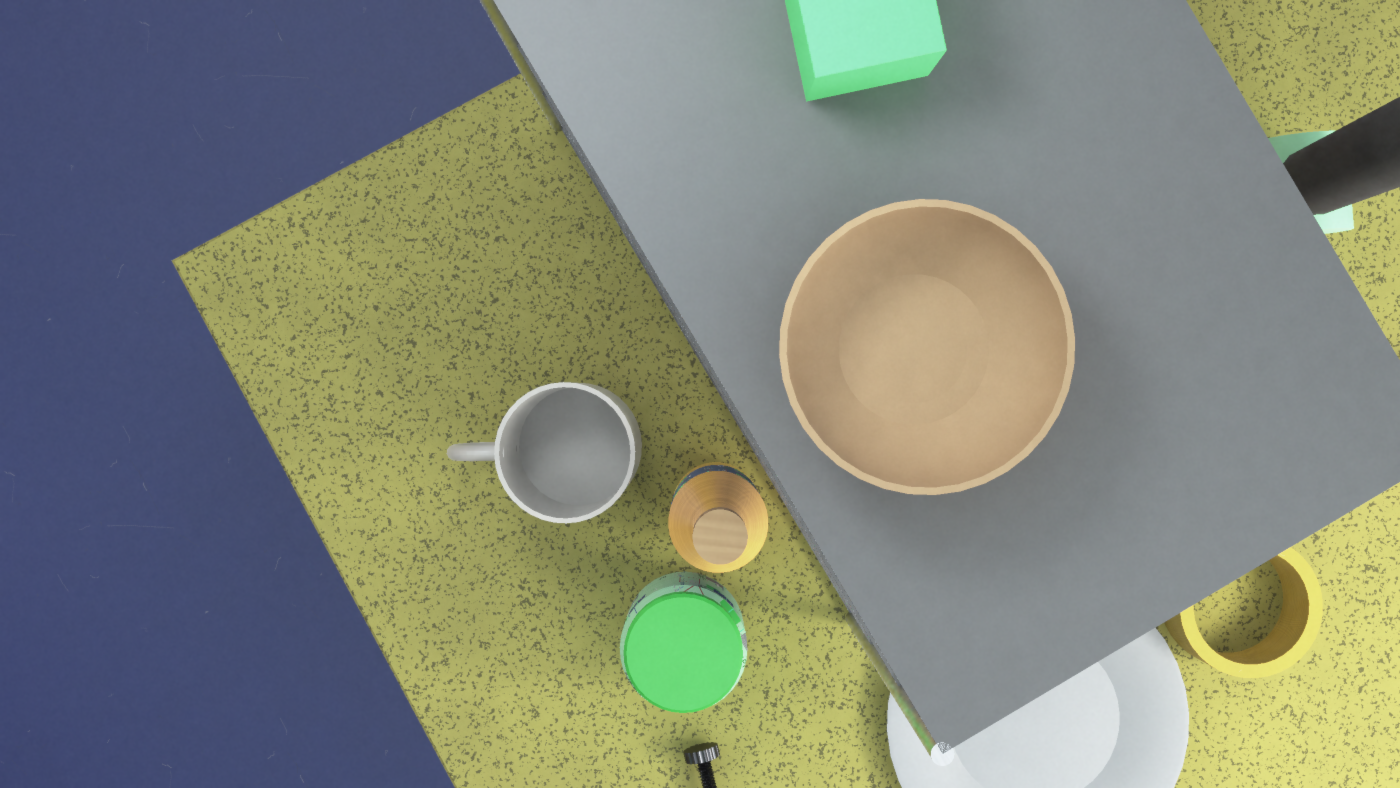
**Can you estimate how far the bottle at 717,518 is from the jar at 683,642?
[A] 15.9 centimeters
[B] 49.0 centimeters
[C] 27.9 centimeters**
A

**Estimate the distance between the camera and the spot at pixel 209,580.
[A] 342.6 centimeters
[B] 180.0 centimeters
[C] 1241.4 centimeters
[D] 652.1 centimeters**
B

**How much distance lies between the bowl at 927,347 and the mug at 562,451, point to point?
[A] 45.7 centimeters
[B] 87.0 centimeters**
A

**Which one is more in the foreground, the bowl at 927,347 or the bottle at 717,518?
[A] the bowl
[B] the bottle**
A

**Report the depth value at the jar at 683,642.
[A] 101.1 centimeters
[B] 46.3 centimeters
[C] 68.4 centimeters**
A

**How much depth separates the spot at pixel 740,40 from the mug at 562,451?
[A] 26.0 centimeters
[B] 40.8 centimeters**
B

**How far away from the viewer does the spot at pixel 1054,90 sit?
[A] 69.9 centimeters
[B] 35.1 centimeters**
A

